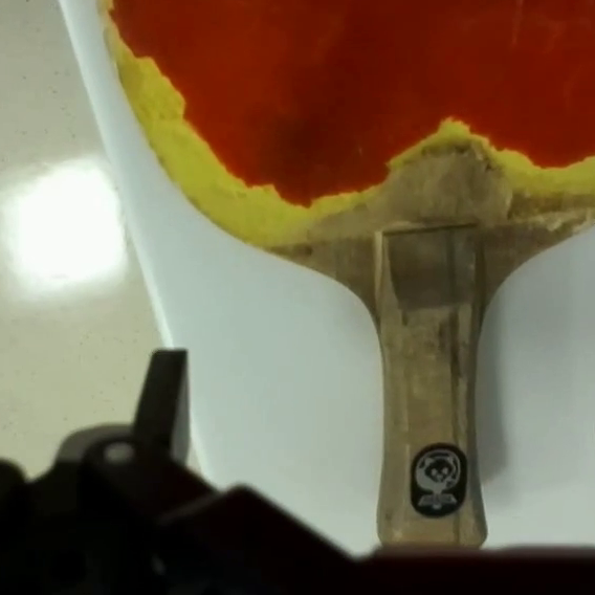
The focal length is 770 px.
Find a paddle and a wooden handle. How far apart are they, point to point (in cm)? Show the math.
Paddle: at (413, 101), depth ≈ 18.0 cm
Wooden handle: at (432, 384), depth ≈ 20.0 cm
Difference in the image plane ≈ 7.0 cm
Depth difference = 20.0 - 18.0 = 2.0 cm
Distance = sqrt(difference in the image plane^2 + depth difference^2) = sqrt(7.0^2 + 2.0^2) = 7.3 cm
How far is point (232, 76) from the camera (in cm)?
17.4
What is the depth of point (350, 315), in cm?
20.8
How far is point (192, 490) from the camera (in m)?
0.104
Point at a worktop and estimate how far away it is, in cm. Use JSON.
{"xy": [286, 362], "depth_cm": 21.5}
